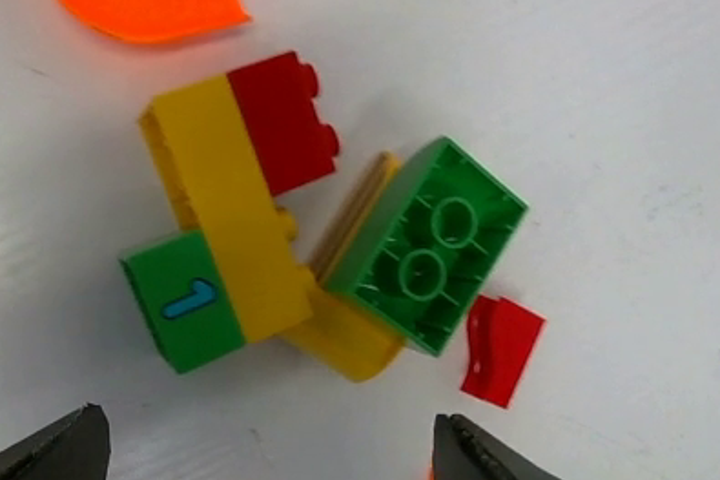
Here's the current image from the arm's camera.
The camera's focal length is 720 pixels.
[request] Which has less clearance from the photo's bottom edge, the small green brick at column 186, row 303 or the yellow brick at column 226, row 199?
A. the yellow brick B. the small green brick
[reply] B
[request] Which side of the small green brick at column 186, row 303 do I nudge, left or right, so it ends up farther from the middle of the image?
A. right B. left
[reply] A
